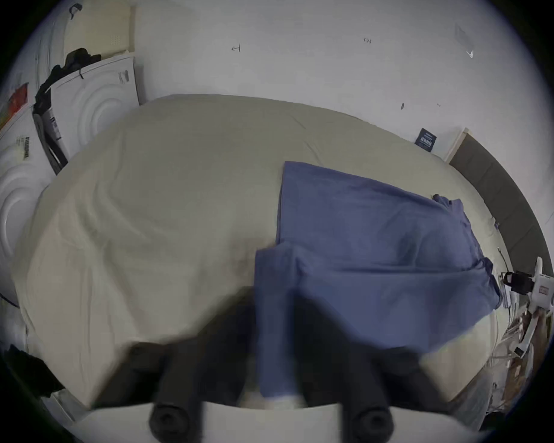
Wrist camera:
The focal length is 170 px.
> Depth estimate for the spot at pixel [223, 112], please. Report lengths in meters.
0.485 meters
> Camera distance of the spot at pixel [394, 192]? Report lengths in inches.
11.7 inches
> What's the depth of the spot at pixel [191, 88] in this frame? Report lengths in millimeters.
712 millimeters
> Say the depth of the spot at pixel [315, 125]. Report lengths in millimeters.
507 millimeters
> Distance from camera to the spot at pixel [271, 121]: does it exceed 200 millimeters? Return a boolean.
true
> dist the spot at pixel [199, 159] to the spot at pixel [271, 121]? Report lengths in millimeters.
286 millimeters
